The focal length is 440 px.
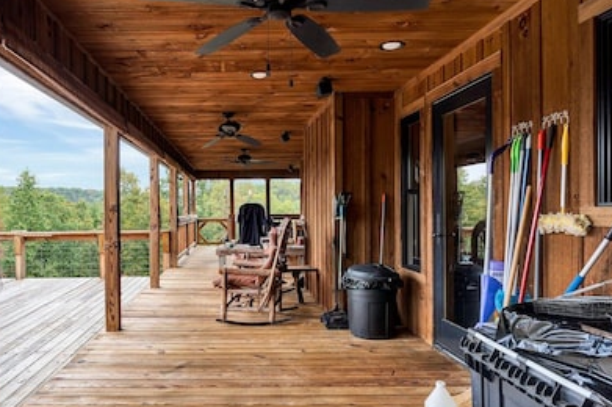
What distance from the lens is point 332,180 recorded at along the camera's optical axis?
5.08m

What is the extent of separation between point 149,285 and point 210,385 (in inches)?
165

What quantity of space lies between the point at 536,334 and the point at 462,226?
2.22m

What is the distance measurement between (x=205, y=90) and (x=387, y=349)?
9.88 ft

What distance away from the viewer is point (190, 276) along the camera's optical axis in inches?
300

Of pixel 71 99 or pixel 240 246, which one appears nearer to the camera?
pixel 71 99

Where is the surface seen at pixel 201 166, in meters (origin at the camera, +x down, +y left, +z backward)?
(-1.02, 2.95, -11.94)

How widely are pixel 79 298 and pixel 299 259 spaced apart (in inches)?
131

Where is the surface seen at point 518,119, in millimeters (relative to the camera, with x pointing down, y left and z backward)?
(-509, -1259, -2986)

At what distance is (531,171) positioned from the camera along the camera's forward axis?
2817 millimetres

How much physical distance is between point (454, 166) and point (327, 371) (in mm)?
2001

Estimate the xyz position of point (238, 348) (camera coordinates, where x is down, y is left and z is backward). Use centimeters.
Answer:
(123, 59, -370)

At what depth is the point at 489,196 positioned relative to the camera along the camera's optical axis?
3.07 m

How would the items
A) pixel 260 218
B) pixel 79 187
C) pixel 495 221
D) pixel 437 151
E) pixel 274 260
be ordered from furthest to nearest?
pixel 79 187
pixel 260 218
pixel 274 260
pixel 437 151
pixel 495 221

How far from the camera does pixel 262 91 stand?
15.7ft

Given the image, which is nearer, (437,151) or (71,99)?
(71,99)

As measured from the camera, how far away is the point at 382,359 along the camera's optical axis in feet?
11.8

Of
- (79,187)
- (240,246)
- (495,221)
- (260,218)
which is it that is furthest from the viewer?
(79,187)

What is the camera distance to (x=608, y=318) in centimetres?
181

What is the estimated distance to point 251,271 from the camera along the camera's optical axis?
4.78 meters

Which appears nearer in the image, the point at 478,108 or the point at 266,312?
the point at 478,108

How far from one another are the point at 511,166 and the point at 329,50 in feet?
4.44

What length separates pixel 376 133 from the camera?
506 cm
